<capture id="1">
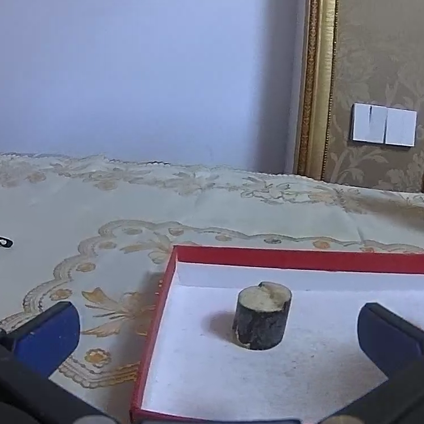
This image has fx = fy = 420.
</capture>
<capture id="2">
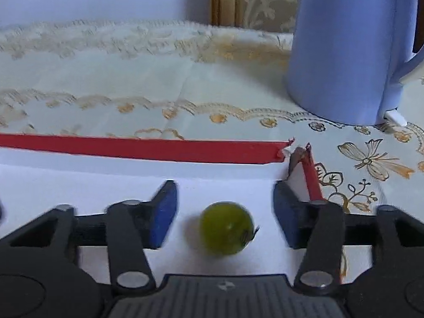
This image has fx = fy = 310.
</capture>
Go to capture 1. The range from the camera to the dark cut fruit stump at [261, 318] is 25.3 cm.
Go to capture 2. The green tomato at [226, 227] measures 3.4 cm across.
